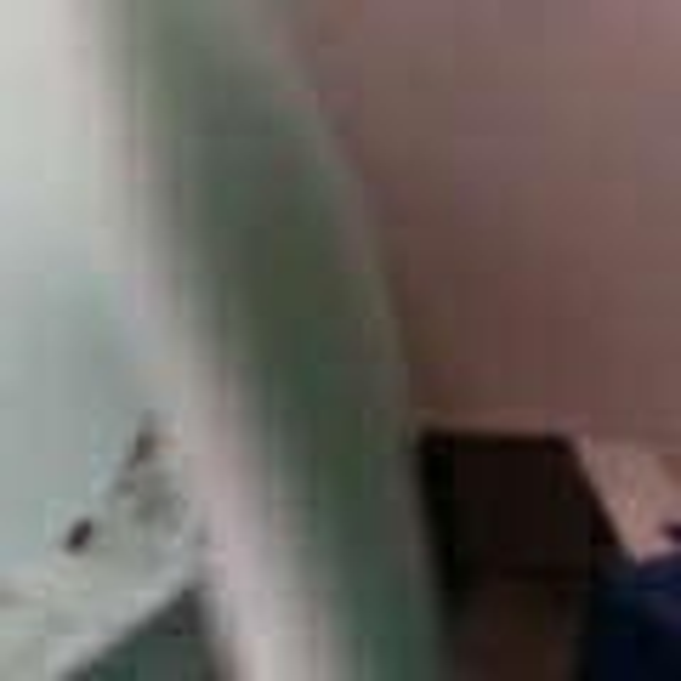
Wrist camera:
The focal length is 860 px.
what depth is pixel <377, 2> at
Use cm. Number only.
8.7
